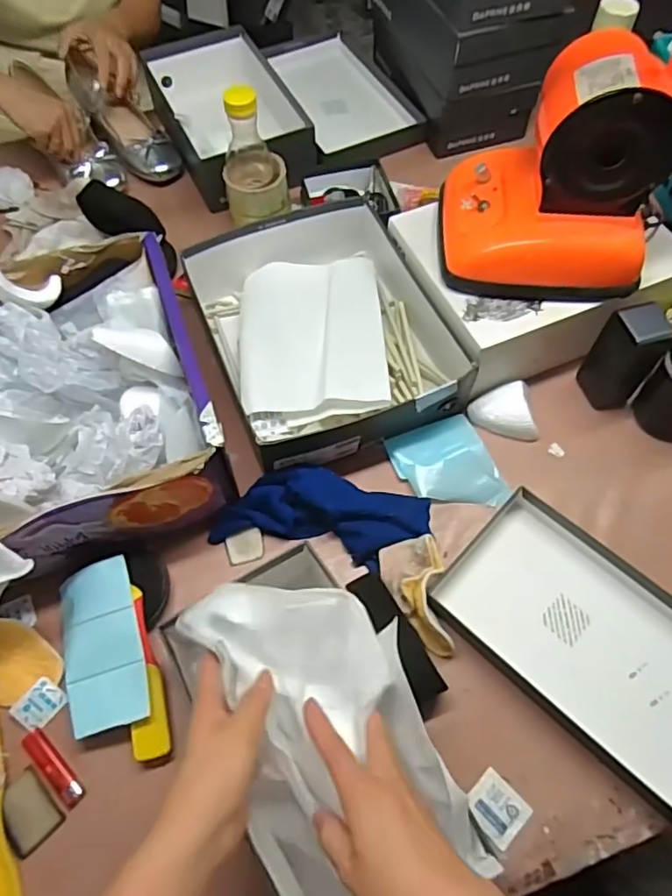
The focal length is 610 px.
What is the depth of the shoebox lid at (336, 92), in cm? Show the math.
Edges: (319, 38), (381, 157)
Physical size ≈ 22.2 cm
Size in pixels = √((381 - 319)² + (157 - 38)²) = 134 px
Depth = focal length · physical size / size in pixels = 610 · 22.2 / 134 = 101.1 cm
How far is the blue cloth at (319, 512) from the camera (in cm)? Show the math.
Edges: (237, 499), (428, 534)
Physical size ≈ 21.2 cm
Size in pixels = √((428 - 237)² + (534 - 499)²) = 194 px
Depth = focal length · physical size / size in pixels = 610 · 21.2 / 194 = 66.7 cm
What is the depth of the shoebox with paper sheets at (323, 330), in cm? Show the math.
Edges: (293, 214), (382, 440)
Physical size ≈ 30.1 cm
Size in pixels = √((382 - 293)² + (440 - 214)²) = 243 px
Depth = focal length · physical size / size in pixels = 610 · 30.1 / 243 = 75.6 cm
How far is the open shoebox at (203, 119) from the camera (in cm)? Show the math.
Edges: (209, 32), (293, 187)
Physical size ≈ 27.7 cm
Size in pixels = √((293 - 209)² + (187 - 32)²) = 176 px
Depth = focal length · physical size / size in pixels = 610 · 27.7 / 176 = 96.0 cm
